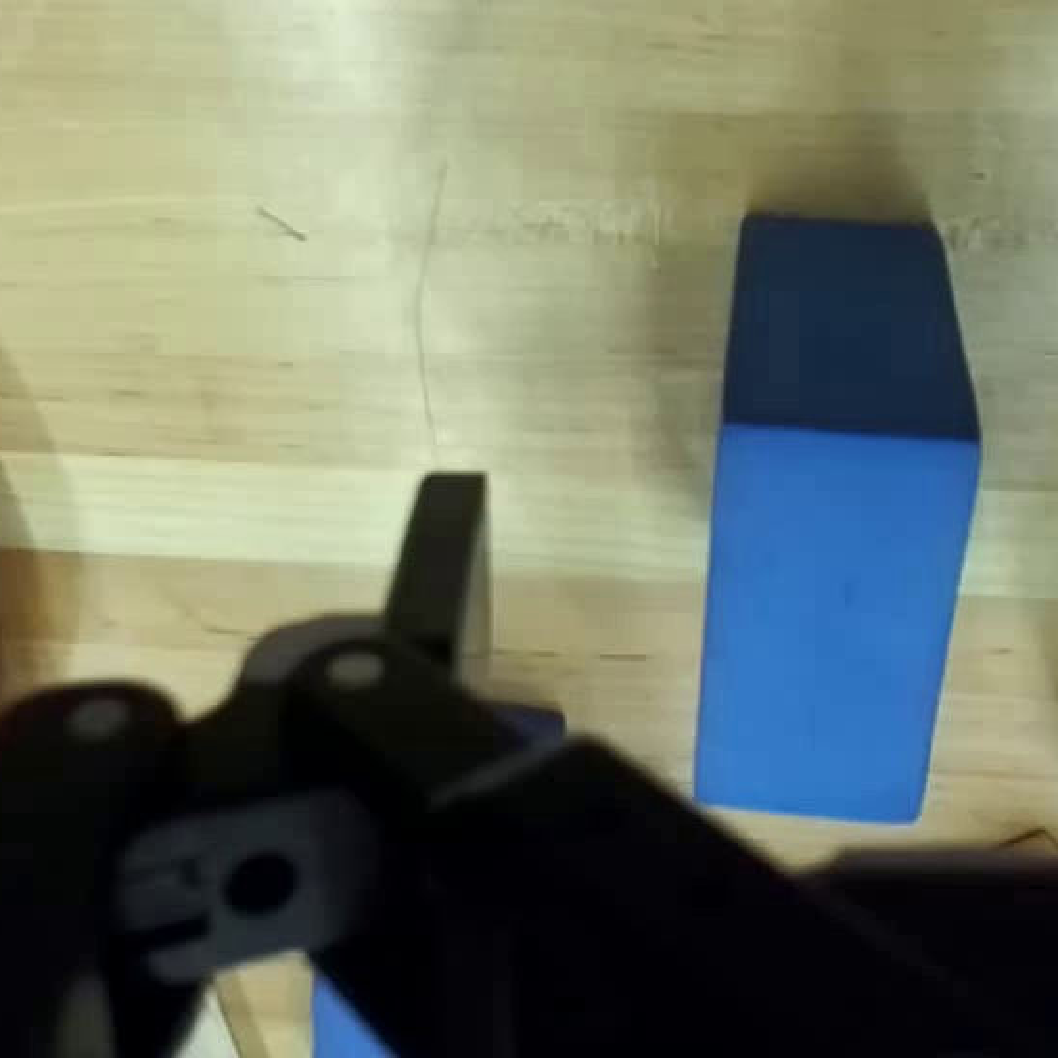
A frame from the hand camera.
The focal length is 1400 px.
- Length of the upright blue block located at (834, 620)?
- 0.100m.
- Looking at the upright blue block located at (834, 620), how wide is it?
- 0.034m.
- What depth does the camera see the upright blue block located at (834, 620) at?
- 0.193m.
